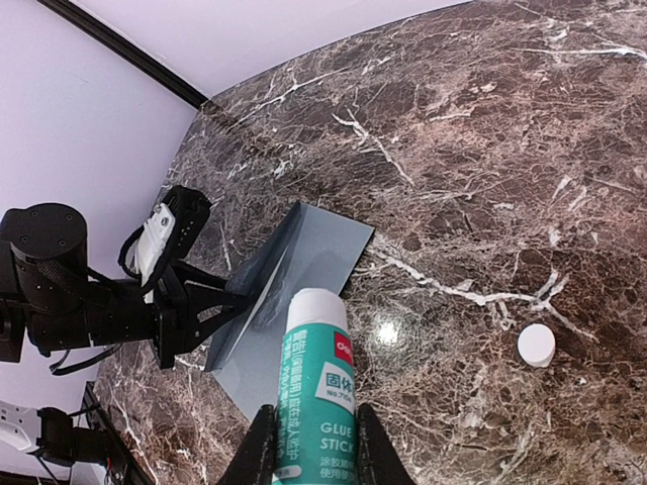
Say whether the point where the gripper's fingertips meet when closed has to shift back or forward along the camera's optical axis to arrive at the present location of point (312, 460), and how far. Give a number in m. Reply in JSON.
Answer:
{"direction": "back", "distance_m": 0.024}

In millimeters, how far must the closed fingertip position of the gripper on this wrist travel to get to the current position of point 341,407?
15

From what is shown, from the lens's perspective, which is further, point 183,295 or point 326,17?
point 326,17

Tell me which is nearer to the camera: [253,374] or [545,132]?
[545,132]

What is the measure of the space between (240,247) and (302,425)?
0.359 m

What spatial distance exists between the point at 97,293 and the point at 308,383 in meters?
0.220

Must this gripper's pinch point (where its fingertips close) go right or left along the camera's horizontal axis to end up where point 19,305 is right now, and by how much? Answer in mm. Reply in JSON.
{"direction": "left", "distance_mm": 217}

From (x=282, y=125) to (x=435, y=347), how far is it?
0.368 meters

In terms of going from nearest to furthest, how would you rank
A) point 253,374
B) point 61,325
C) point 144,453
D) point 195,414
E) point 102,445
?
point 61,325
point 253,374
point 195,414
point 144,453
point 102,445

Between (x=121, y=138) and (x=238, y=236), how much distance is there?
18.40 inches

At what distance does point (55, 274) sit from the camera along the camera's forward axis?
0.176 m

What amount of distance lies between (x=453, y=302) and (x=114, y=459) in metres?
0.555

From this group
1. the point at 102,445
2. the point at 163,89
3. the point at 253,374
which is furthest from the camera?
the point at 163,89

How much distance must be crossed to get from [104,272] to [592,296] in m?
0.802

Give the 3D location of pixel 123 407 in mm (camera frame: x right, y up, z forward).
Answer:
(-316, -273, 471)

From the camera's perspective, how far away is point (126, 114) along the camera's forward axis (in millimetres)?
675

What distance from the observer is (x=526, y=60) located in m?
0.262

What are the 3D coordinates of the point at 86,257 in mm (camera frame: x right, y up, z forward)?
(-158, -10, 204)

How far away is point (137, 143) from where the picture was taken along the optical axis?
0.702 m

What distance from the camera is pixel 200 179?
0.577 m

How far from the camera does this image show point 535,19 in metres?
0.269

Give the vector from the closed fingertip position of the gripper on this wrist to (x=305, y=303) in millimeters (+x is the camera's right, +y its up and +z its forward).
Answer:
(-3, 31, 23)

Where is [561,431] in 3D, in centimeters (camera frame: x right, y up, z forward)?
(15.1, -11.5, 15.2)

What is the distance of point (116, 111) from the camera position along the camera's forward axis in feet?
2.148

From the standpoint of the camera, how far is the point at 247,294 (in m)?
0.352

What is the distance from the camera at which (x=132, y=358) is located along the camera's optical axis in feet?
1.657
